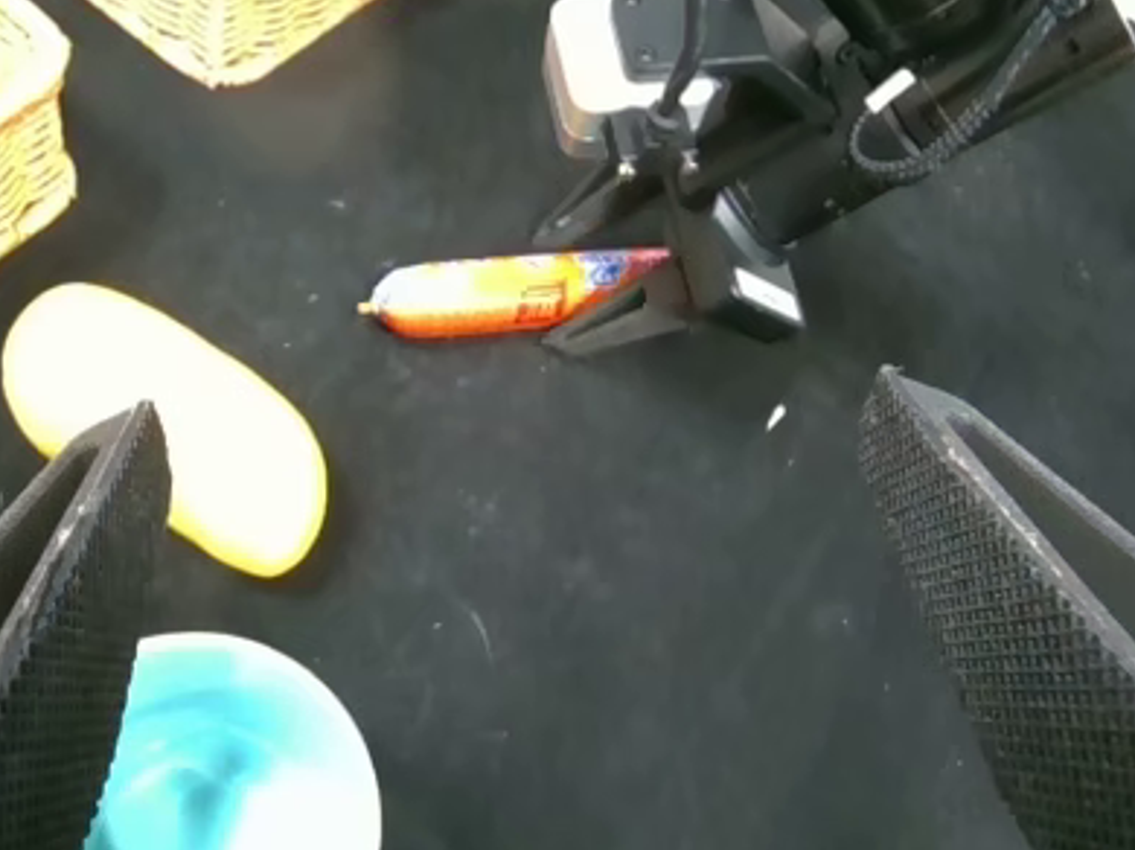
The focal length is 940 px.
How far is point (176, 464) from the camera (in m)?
0.286
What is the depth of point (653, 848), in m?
0.303
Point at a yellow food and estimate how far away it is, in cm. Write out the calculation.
Position in the image: (97, 350)
Opposite edges: (13, 330), (320, 515)
Span in pixels = sqrt((320 - 13)^2 + (515 - 330)^2) = 358 px
True span: about 11.2 cm
Depth = focal length * true span / span in pixels = 940 * 11.2 / 358 = 29.4 cm
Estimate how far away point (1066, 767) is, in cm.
8.6
